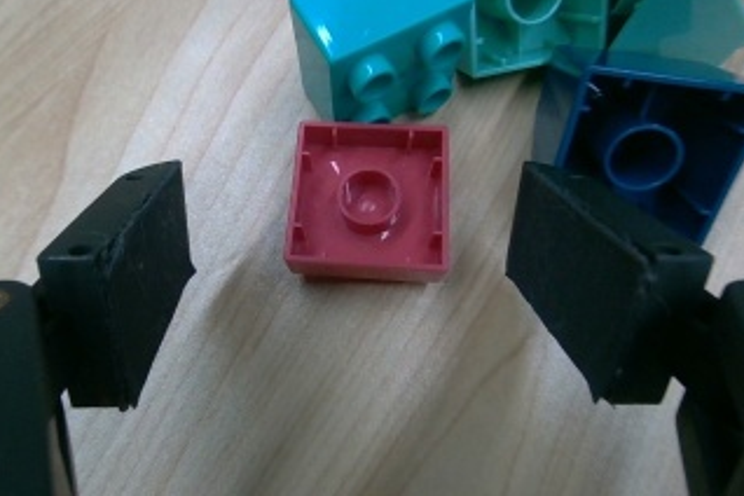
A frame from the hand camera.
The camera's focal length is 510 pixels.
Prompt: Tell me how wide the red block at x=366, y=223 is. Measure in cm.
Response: 3.1 cm

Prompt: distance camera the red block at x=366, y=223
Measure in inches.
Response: 4.0 in

